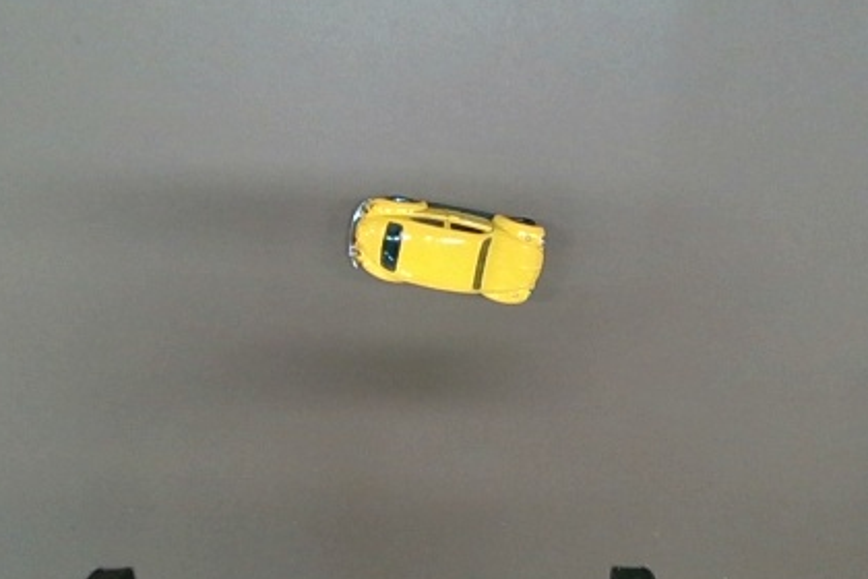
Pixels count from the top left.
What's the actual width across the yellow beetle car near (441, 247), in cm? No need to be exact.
My estimate is 5 centimeters.
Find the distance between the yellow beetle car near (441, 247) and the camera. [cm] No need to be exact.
It's 43 centimeters away.
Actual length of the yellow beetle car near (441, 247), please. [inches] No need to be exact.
Around 4 inches long.
